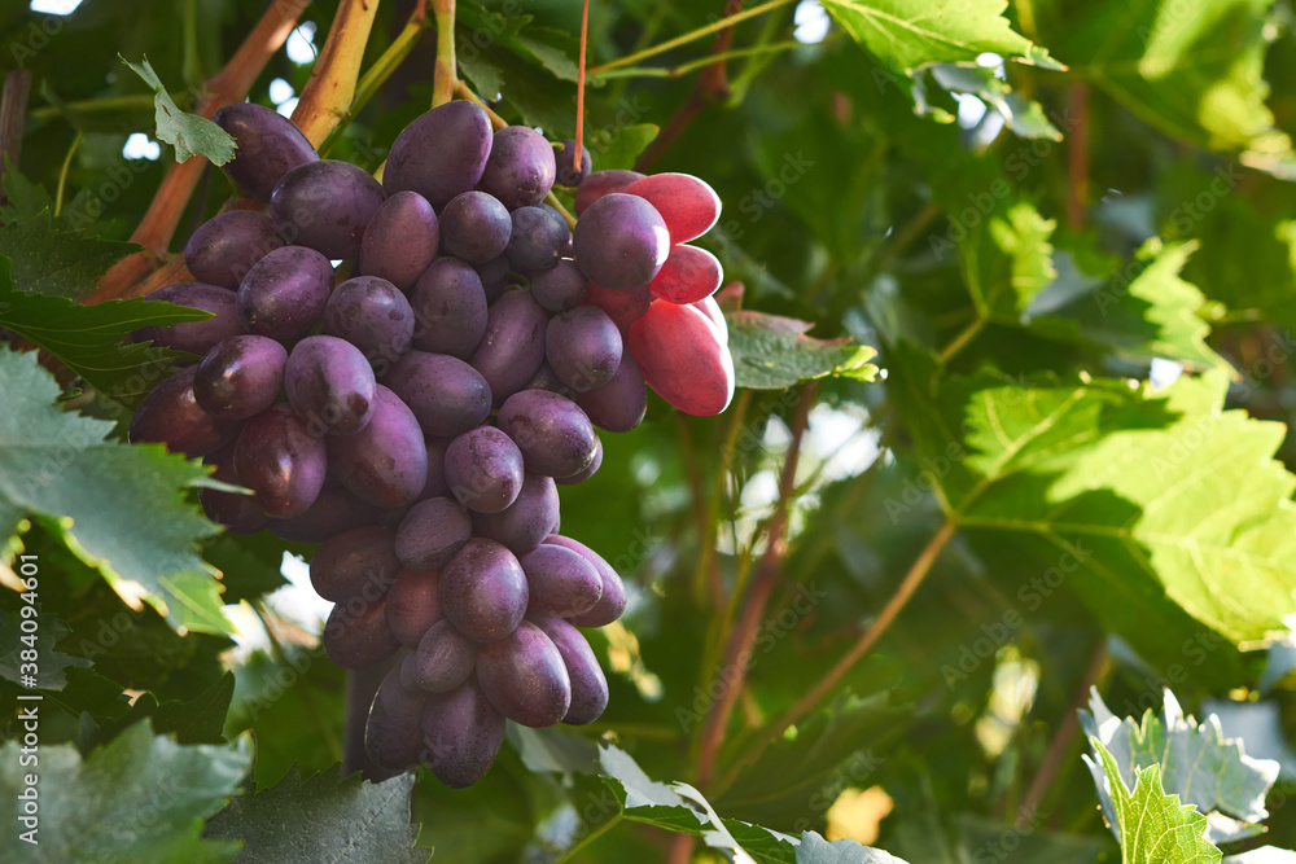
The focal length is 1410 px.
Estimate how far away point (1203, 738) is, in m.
0.484
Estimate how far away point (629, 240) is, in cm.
37.5
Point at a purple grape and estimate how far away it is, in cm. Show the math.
Position in the image: (382, 455)
Edge pixels: (373, 504), (394, 394)
Span in pixels = sqrt((394 - 373)^2 + (504 - 394)^2) = 112 px
True span: about 2.9 cm
Distance from the camera = focal length * true span / span in pixels = 1410 * 2.9 / 112 = 36.5 cm
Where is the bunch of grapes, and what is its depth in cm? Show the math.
Position in the image: (441, 402)
Edge pixels: (420, 117), (462, 785)
Span in pixels = sqrt((462 - 420)^2 + (785 - 117)^2) = 669 px
True span: about 17.9 cm
Distance from the camera = focal length * true span / span in pixels = 1410 * 17.9 / 669 = 37.7 cm
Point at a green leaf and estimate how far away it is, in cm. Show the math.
Position in the image: (1183, 764)
Edge pixels: (1080, 715), (1264, 803)
Span in pixels = sqrt((1264 - 1080)^2 + (803 - 715)^2) = 204 px
True span: about 6.9 cm
Distance from the camera = focal length * true span / span in pixels = 1410 * 6.9 / 204 = 47.7 cm
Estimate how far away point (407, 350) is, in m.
0.379
